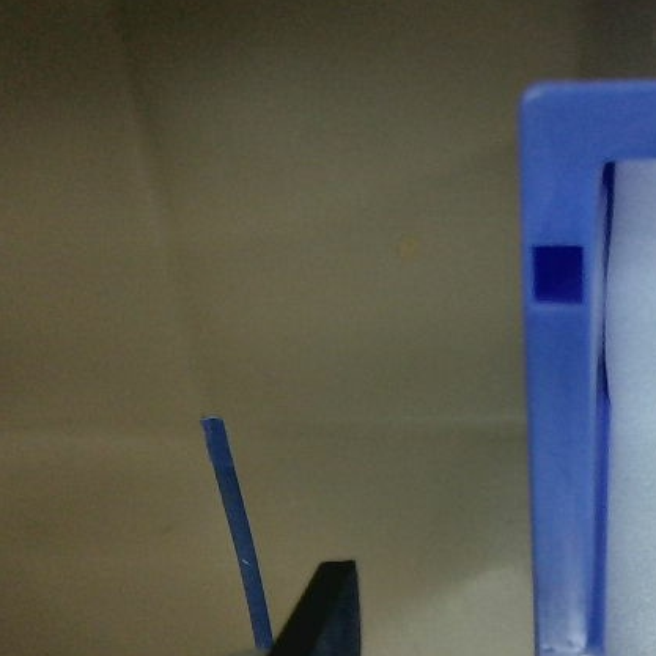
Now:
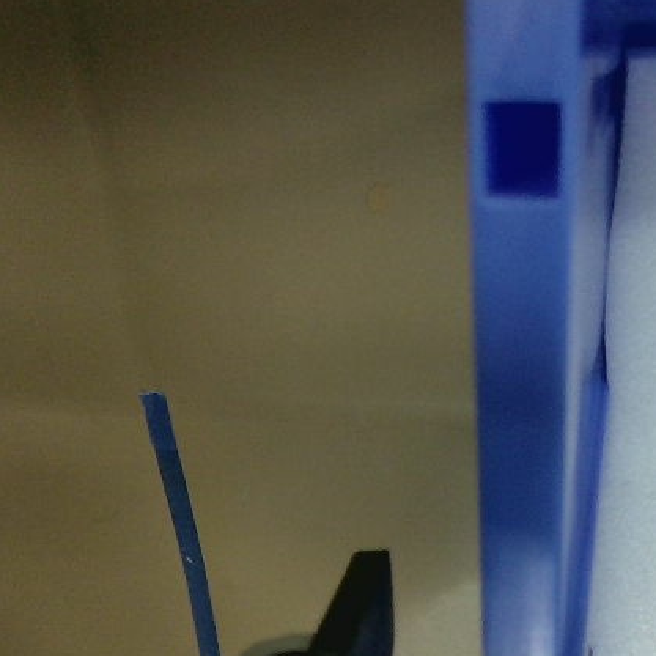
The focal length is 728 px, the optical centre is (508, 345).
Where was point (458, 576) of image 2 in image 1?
[484, 564]
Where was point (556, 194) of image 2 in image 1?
[582, 301]
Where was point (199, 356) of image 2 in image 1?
[252, 385]
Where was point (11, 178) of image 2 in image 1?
[84, 240]
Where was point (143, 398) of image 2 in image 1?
[203, 423]
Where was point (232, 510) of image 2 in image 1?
[283, 517]
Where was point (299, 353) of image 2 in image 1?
[341, 379]
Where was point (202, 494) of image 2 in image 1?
[257, 504]
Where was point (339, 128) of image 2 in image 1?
[372, 190]
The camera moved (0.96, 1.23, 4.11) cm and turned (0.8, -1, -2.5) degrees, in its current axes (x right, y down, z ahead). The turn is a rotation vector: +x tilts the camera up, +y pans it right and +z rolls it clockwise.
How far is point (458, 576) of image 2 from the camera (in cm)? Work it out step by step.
Match in image 1: (484, 564)
Lens distortion: small
With the camera's turn undone = (484, 564) rotated by (-0.8, 1, 2.5) degrees = (487, 574)
Shift in x = 487 - 458 = 29 px
Pixels from centre = 487 - 508 = -21 px
Depth = (focal length * move right - pixels from centre * move ahead) / shift = (728 * 0.96 - (-21) * 4.11) / 29 = (698.88 - (-86.31)) / 29 = 785.19 / 29 = 27.1 cm
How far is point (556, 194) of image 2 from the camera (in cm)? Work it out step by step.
Match in image 1: (582, 301)
Lens distortion: small
With the camera's turn undone = (582, 301) rotated by (-0.8, 1, 2.5) degrees = (596, 315)
Shift in y = 315 - 194 = 121 px
Pixels from centre = 315 - 345 = -30 px
Depth = (focal length * move down - pixels from centre * move ahead) / shift = (728 * 1.23 - (-30) * 4.11) / 121 = (895.44 - (-123.3)) / 121 = 1018.74 / 121 = 8.4 cm
